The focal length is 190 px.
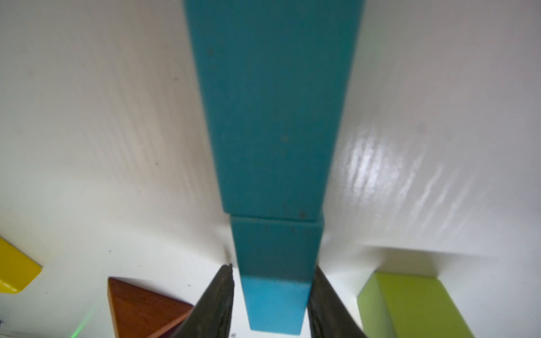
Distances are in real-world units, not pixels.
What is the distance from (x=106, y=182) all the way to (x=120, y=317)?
0.093 m

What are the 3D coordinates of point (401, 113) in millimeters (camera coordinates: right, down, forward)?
(34, -13, 49)

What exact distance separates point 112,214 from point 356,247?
4.28 inches

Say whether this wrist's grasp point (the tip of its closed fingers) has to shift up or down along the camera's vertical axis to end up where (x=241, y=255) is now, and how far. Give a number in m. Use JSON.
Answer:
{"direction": "up", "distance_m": 0.020}

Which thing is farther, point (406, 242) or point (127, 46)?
point (406, 242)

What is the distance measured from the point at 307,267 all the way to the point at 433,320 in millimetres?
58

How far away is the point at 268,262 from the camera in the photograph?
71 millimetres

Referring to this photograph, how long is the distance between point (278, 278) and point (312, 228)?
3.1 centimetres

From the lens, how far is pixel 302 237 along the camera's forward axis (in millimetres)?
62

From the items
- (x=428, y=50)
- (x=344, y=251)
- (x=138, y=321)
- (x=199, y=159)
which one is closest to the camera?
(x=428, y=50)

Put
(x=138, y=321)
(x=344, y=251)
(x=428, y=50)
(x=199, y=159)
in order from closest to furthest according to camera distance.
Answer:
(x=428, y=50) < (x=199, y=159) < (x=344, y=251) < (x=138, y=321)

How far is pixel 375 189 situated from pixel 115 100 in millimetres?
85

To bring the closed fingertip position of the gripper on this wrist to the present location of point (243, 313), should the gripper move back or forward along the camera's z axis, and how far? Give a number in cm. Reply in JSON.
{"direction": "forward", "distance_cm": 4.1}

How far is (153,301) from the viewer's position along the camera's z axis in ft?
0.412

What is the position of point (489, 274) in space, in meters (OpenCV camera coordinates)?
(0.098, 0.044, 0.084)

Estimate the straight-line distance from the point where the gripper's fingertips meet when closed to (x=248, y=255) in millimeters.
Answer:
33

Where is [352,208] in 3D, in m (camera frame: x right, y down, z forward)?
(0.030, 0.014, 0.069)

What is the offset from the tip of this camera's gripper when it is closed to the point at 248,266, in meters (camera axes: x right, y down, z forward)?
(-0.009, -0.014, -0.021)

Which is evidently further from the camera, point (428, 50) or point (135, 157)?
point (135, 157)

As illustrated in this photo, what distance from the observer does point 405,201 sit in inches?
2.55

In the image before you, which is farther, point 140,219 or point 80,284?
point 80,284

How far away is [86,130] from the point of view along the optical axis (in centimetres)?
6.1

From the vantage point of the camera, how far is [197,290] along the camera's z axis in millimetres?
121

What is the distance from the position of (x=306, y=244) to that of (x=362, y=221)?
0.025 metres

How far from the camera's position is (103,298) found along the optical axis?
0.144m

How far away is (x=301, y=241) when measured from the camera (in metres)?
0.063

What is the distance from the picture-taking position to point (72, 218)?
0.089 meters
